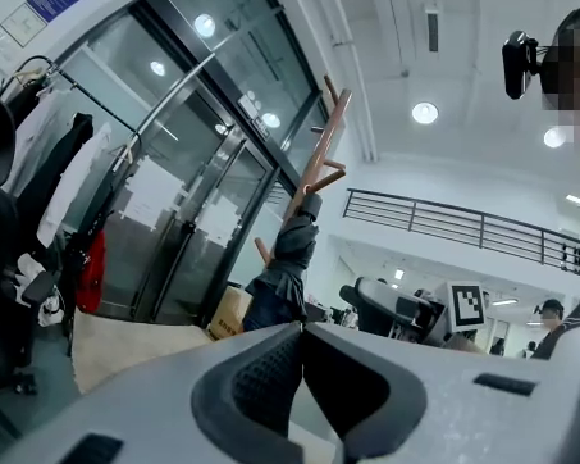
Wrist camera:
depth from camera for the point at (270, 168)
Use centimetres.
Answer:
261.3 centimetres.
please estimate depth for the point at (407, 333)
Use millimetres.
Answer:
196 millimetres.
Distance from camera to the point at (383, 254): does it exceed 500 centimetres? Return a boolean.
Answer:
False
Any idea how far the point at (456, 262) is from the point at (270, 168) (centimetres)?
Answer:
364.9 centimetres.
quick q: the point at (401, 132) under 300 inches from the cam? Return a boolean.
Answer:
True
